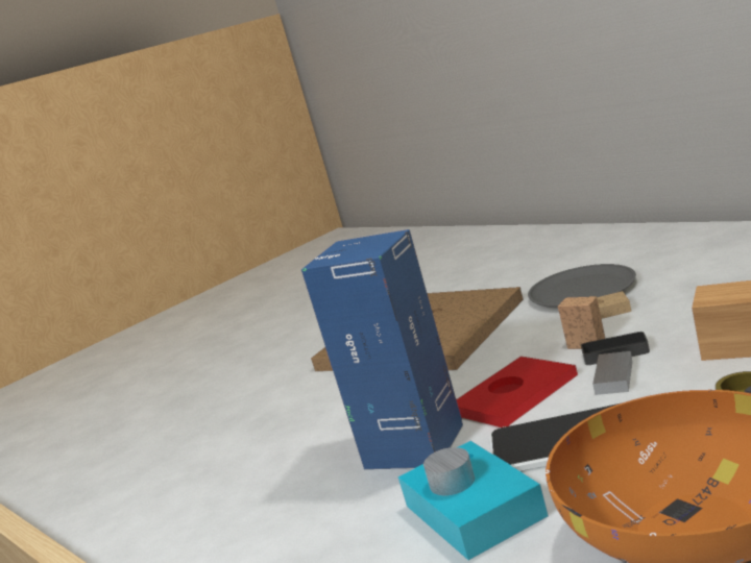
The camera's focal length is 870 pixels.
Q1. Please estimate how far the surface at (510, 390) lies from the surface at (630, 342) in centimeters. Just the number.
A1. 14.9

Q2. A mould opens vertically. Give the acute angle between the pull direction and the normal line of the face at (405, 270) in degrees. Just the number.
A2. 90

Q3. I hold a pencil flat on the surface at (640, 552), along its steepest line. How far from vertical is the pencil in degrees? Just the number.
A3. 12

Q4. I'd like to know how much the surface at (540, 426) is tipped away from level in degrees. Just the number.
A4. 0

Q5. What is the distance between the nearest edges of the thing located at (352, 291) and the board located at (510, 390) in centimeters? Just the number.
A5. 1.1

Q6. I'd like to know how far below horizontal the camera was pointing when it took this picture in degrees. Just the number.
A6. 16

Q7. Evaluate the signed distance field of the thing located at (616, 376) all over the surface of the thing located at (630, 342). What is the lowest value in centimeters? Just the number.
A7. 0.5

